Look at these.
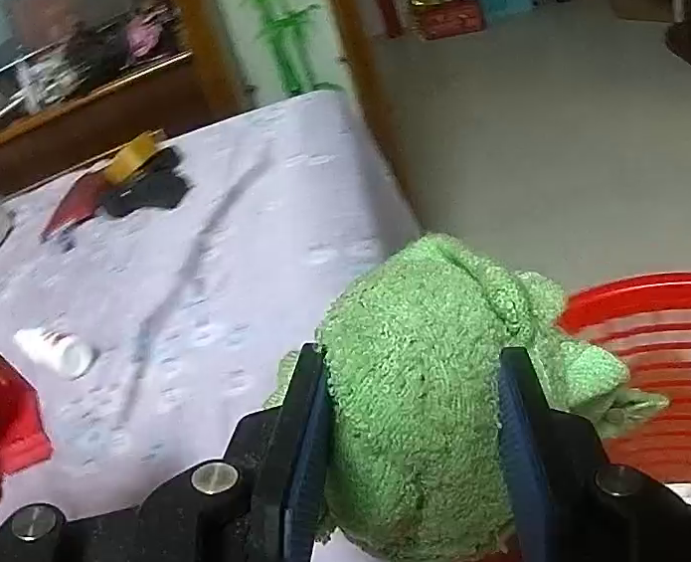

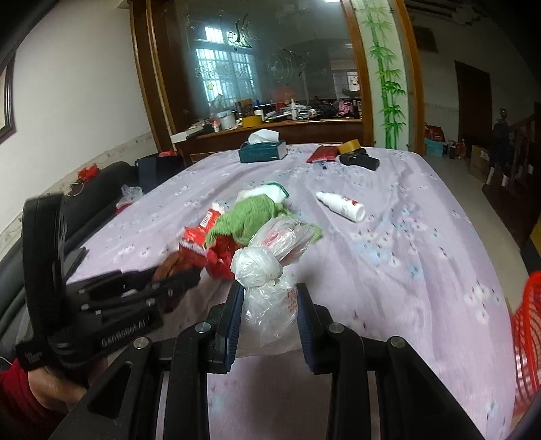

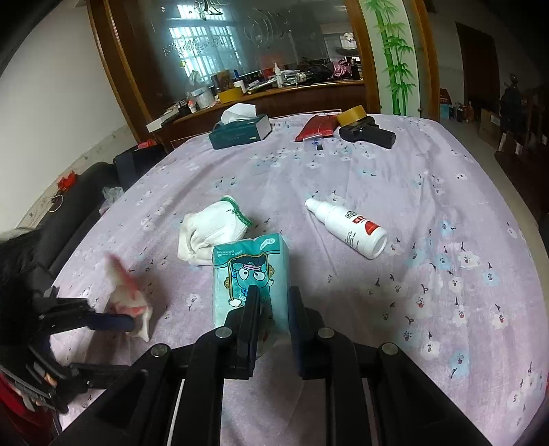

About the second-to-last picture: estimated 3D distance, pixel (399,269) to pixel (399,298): 44 millimetres
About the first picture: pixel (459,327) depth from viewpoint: 115 millimetres
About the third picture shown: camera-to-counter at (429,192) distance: 209 millimetres
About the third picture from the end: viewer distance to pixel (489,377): 113 millimetres
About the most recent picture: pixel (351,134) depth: 352 millimetres
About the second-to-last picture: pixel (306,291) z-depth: 106 millimetres
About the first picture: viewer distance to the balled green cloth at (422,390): 111 millimetres
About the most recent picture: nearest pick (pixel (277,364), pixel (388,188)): Pixel (277,364)
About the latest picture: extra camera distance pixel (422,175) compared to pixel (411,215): 41 millimetres
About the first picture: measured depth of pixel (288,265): 451 millimetres
